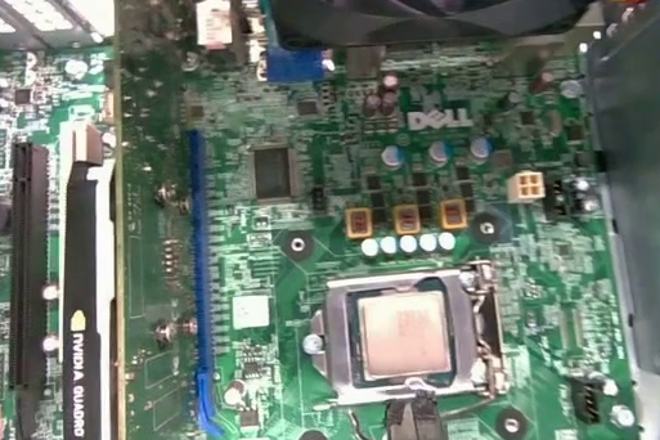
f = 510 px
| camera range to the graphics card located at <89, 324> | 5 in |
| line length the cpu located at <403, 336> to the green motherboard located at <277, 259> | 2 in |
